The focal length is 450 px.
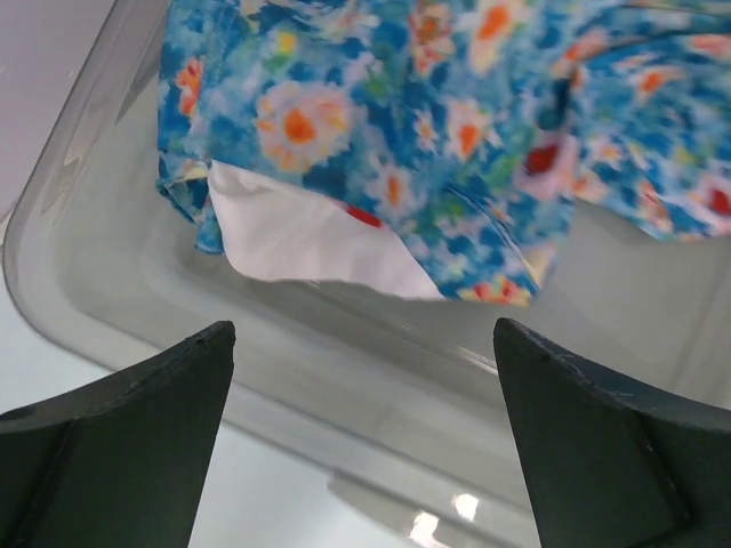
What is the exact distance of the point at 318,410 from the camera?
273 millimetres

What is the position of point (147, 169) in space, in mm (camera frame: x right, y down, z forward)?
(-134, -65, 269)

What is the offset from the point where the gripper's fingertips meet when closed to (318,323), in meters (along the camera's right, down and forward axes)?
(-0.029, 0.010, 0.123)

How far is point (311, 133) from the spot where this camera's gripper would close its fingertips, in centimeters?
8.1

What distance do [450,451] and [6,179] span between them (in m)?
0.320

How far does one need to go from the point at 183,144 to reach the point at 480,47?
14.6cm

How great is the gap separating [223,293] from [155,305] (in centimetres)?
4.1

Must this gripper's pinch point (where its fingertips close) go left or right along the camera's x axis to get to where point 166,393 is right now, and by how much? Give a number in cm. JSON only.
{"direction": "left", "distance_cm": 4.4}

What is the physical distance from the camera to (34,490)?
0.061 m

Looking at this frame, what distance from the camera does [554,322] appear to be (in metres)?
0.280

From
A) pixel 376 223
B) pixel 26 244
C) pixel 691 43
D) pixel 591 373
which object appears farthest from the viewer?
pixel 26 244

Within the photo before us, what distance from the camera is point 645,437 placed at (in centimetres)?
6.9

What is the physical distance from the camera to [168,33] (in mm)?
175

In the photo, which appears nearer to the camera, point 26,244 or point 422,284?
point 422,284

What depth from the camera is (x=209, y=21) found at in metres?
0.172

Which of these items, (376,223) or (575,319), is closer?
(376,223)

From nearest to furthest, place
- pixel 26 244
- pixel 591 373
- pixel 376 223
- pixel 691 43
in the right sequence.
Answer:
pixel 591 373
pixel 376 223
pixel 691 43
pixel 26 244

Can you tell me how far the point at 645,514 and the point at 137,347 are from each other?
0.270 metres

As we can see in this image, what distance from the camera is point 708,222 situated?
26.5 centimetres

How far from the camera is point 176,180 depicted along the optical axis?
8.83 inches

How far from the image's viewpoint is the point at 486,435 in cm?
27.7

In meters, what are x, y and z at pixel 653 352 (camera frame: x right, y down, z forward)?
(0.182, 0.048, 0.283)

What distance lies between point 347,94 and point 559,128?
0.137 meters

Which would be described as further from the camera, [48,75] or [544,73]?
[48,75]

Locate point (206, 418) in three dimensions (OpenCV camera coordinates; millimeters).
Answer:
(-45, 39, 122)

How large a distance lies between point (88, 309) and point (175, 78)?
16.2cm

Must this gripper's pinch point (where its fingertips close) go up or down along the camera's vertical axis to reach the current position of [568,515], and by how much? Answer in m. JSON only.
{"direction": "down", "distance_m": 0.034}
